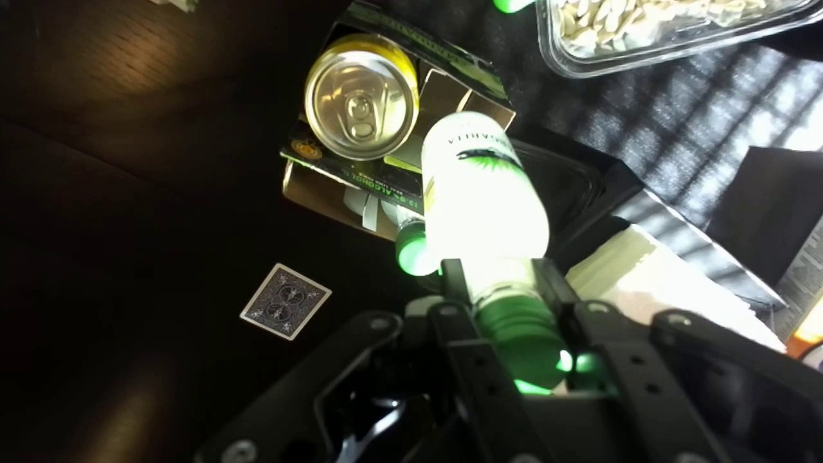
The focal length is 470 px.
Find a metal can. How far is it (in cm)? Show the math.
Position in the image: (361, 101)
Endpoints: (361, 33), (361, 159)
Size in the image = 159 - 33 = 126 px
Real size: about 6.1 cm
Depth = focal length * real size / size in the image = 470 * 6.1 / 126 = 22.8 cm
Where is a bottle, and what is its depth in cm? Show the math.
Position in the image: (484, 211)
Endpoints: (435, 259), (547, 244)
Size in the image = sqrt((547 - 435)^2 + (259 - 244)^2) = 113 px
Real size: about 4.3 cm
Depth = focal length * real size / size in the image = 470 * 4.3 / 113 = 17.9 cm
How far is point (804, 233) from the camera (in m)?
0.460
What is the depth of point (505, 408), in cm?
8.3
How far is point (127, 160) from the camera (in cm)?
41.3
